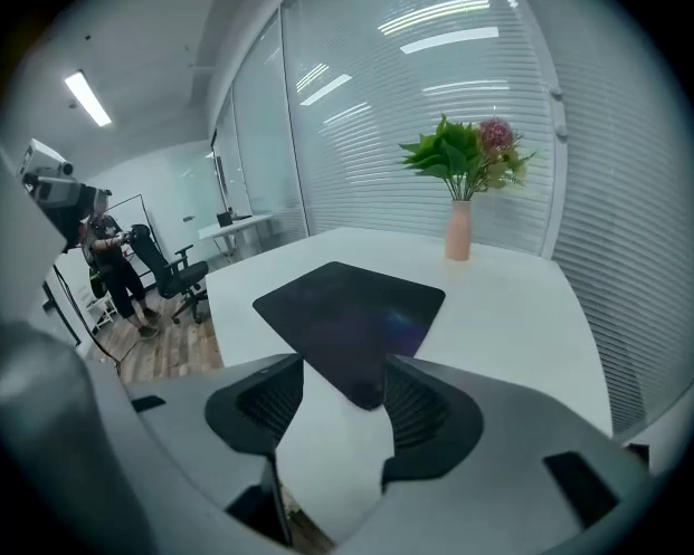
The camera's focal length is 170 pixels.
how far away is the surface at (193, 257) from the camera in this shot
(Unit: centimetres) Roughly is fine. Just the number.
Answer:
276
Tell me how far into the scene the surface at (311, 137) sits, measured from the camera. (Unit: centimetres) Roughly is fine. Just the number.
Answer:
70
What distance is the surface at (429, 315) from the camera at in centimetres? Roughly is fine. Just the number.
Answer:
22
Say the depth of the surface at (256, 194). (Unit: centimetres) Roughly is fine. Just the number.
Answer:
146
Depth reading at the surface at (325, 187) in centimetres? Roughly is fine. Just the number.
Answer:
79
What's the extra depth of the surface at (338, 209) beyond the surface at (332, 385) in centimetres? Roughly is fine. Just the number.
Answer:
65
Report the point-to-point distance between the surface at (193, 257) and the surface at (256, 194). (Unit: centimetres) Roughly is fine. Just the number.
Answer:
262
